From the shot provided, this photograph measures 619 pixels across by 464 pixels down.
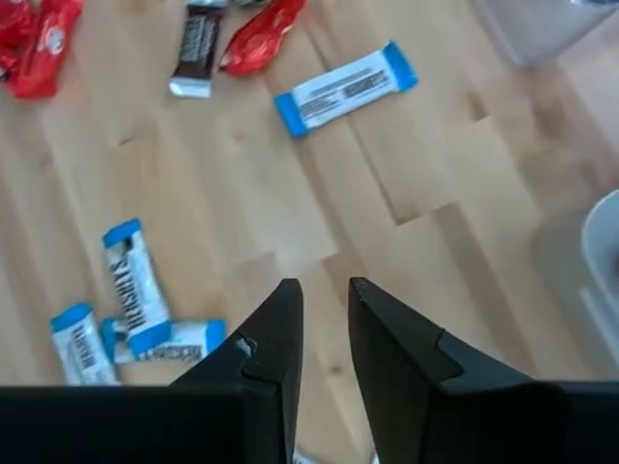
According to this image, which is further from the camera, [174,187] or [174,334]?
[174,187]

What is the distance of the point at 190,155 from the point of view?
0.31 metres

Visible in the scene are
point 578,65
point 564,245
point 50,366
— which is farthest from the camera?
point 50,366

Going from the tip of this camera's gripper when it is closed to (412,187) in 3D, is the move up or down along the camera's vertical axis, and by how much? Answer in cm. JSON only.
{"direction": "up", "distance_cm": 4.9}

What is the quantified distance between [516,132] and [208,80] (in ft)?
0.72

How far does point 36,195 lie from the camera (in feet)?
1.06

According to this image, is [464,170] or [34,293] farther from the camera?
[34,293]

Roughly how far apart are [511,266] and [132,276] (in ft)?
0.85

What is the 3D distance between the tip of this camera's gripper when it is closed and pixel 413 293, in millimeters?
187

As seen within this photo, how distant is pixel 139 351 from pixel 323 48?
25.1 centimetres

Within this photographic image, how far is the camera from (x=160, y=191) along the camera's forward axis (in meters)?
0.31

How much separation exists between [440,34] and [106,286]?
304 millimetres

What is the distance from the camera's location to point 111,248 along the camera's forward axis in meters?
0.30

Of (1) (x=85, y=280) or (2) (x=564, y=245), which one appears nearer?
(2) (x=564, y=245)

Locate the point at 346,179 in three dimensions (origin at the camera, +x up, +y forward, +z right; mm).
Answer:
(37, 295, 25)

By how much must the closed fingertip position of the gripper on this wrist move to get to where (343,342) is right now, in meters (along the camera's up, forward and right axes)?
(-0.057, 0.178, 0.016)

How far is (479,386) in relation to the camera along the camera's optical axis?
58 millimetres

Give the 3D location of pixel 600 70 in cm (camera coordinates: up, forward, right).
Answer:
(10.7, 28.0, 19.2)

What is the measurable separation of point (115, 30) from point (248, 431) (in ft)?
1.21

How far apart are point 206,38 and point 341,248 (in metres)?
0.18

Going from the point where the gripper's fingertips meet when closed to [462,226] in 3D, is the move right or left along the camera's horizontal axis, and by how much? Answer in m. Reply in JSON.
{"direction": "right", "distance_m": 0.095}

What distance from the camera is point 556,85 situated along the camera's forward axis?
11.14 inches

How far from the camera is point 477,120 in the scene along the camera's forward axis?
0.29 meters

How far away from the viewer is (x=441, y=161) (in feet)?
0.95

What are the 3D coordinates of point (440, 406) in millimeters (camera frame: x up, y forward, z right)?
(-24, 58, 18)

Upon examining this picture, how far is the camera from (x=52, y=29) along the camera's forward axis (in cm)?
31.0

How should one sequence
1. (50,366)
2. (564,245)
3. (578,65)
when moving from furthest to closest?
(50,366) → (578,65) → (564,245)
